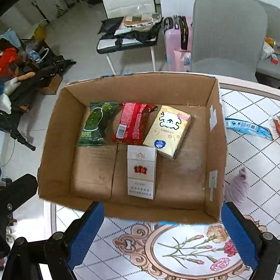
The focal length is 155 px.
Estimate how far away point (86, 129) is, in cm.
29.9
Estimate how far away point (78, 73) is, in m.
1.28
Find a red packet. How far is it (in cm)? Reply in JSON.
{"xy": [133, 123], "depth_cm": 31.7}
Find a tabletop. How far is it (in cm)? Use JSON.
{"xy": [275, 180], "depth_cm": 30.4}
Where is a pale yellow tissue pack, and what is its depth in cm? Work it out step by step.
Position in the image: (167, 130)
Opposite edges: (152, 123), (183, 138)
Apparent span = √((183 − 152)² + (138 − 123)²) = 34 px
True span ≈ 6.6 cm
Depth = focal length × true span ÷ apparent span = 155 × 6.6 ÷ 34 = 30.1 cm
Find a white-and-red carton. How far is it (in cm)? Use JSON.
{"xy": [141, 172], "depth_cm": 29.4}
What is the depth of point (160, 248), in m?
0.30
